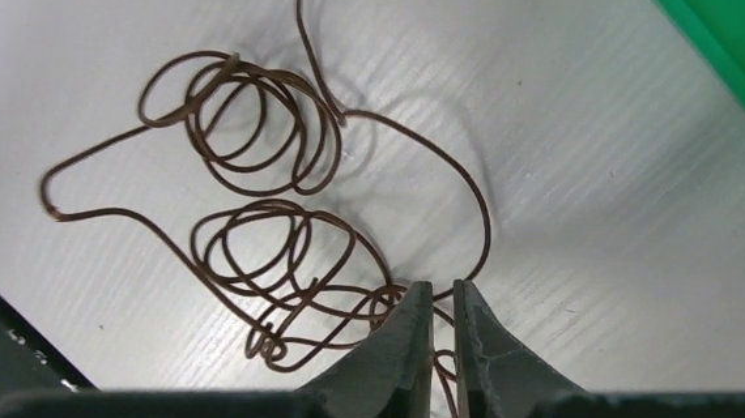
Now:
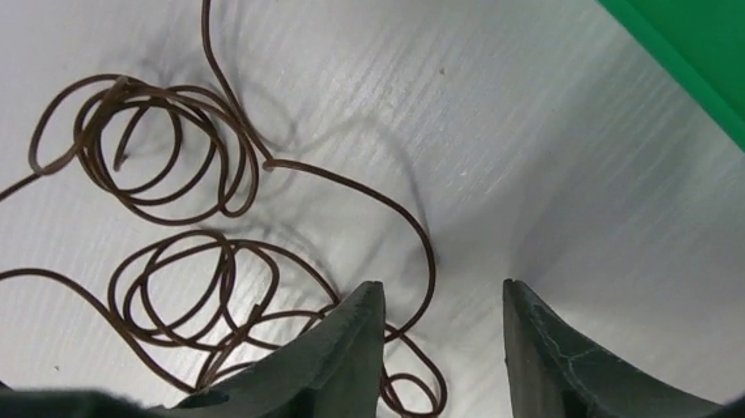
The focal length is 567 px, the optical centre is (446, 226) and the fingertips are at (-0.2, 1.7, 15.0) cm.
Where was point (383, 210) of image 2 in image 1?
[447, 202]
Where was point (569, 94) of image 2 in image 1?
[633, 113]
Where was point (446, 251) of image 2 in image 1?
[501, 242]
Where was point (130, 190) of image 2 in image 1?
[217, 156]
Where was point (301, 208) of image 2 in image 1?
[369, 193]
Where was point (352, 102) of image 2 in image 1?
[431, 102]
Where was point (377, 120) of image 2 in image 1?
[454, 121]
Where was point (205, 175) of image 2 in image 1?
[284, 155]
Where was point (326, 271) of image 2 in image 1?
[383, 256]
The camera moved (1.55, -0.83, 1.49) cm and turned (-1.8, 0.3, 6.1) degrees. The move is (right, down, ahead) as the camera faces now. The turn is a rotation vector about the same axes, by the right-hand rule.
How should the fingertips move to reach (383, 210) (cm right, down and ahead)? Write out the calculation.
Same point in image 1: (447, 202)
Lens distortion: small
Without the rotation = (447, 202) rotated by (1.8, -0.3, -6.1) degrees = (441, 184)
Parallax in x = 441 - 383 = 58 px
Pixels from centre = 441 - 446 = -5 px
Depth = (focal length · move right - pixels from centre · move ahead) / parallax = (567 · 1.55 - (-5) · 1.49) / 58 = (878.85 - (-7.45)) / 58 = 886.3 / 58 = 15.3 cm
Right of the camera = (x - centre x) · depth / focal length = (383 - 446) · 15.3 / 567 = -1.7 cm
Down from the camera = (y - centre y) · depth / focal length = (210 - 226) · 15.3 / 567 = -0.4 cm
From the fingertips = (right, down, depth) - fingertips = (-1.7, -0.4, 15.3) - (-0.2, 1.7, 15.0) = (-1.5, -2.1, 0.3) cm
Is that point where the fingertips would close? no
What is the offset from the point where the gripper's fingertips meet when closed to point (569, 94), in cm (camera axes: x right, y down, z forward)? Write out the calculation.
Same point in image 1: (633, 113)
Lens distortion: small
Without the rotation = (633, 113) rotated by (1.8, -0.3, -6.1) degrees = (617, 75)
Parallax in x = 617 - 569 = 48 px
Pixels from centre = 617 - 446 = 171 px
Depth = (focal length · move right - pixels from centre · move ahead) / parallax = (567 · 1.55 - 171 · 1.49) / 48 = (878.85 - 254.79) / 48 = 624.06 / 48 = 13.0 cm
Right of the camera = (x - centre x) · depth / focal length = (569 - 446) · 13.0 / 567 = 2.8 cm
Down from the camera = (y - centre y) · depth / focal length = (94 - 226) · 13.0 / 567 = -3.0 cm
From the fingertips = (right, down, depth) - fingertips = (2.8, -3.0, 13.0) - (-0.2, 1.7, 15.0) = (3.0, -4.7, -2.0) cm
Is that point where the fingertips would close? no
